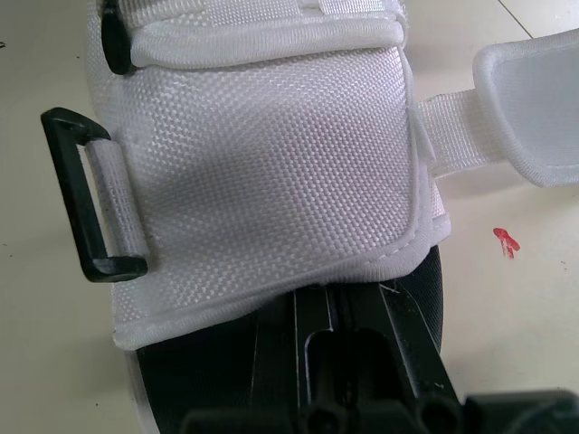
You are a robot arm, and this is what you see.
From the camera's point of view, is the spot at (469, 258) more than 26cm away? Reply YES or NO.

NO

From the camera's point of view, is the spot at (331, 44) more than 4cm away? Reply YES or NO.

YES

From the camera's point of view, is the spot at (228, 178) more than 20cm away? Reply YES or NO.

NO

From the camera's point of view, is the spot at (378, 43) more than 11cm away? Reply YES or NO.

NO

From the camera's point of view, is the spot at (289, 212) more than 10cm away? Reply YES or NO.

NO

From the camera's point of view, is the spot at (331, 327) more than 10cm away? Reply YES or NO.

NO

